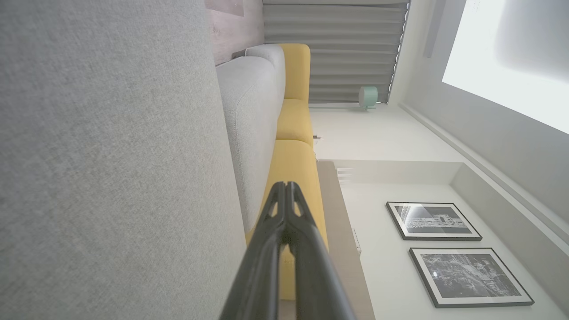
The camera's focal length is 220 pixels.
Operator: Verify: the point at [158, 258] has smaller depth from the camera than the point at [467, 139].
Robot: Yes.
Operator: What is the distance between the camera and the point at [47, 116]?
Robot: 0.11 m.
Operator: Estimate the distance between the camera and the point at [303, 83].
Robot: 2.80 m.
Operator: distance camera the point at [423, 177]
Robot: 2.23 m.
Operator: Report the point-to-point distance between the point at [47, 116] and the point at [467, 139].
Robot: 3.14 m.
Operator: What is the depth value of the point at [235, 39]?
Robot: 1.75 m.
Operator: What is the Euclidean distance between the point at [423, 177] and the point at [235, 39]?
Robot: 2.22 m.
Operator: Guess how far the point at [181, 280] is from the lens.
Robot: 0.24 m.
